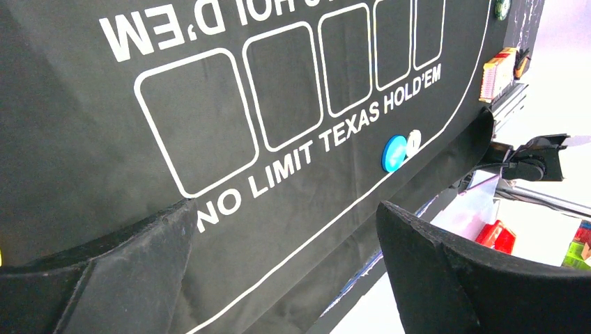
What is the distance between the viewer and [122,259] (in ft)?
0.28

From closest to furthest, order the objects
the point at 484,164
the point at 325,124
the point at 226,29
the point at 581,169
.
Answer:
the point at 226,29 < the point at 325,124 < the point at 581,169 < the point at 484,164

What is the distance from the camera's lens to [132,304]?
0.09 metres

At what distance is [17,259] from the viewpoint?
16.4 cm

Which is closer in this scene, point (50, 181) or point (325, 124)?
point (50, 181)

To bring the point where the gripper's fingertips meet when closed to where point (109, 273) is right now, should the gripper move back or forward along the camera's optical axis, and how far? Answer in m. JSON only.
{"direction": "back", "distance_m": 0.071}

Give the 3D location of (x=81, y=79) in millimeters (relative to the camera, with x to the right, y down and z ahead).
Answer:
(-111, -48, 158)

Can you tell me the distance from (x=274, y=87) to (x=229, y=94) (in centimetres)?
4.1

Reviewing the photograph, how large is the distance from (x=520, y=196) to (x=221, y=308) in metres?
0.93

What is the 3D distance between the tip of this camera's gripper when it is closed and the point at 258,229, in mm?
138

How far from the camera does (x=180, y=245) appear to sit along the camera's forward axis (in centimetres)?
12.8

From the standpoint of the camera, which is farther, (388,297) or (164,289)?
(388,297)

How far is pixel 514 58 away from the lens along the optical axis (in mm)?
568

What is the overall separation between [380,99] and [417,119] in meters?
0.11

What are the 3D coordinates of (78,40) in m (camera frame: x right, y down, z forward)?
(-0.108, -0.066, 0.152)

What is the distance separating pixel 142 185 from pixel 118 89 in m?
0.06

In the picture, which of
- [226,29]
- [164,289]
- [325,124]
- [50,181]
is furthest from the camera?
[325,124]

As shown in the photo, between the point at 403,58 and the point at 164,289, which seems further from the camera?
the point at 403,58

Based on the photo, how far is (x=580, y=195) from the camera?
2.473 feet

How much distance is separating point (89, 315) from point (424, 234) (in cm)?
9.7

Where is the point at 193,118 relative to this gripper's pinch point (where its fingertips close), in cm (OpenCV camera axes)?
(-6.4, -5.3, 5.6)

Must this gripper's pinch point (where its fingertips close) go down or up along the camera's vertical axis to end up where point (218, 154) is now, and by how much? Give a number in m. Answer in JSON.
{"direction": "up", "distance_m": 0.029}

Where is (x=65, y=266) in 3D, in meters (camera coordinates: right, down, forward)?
(-0.052, 0.022, 0.068)

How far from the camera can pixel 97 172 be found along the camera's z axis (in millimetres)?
177

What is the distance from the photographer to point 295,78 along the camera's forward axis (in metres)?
0.25

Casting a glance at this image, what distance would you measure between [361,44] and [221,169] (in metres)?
0.18

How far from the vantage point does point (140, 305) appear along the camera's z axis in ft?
0.31
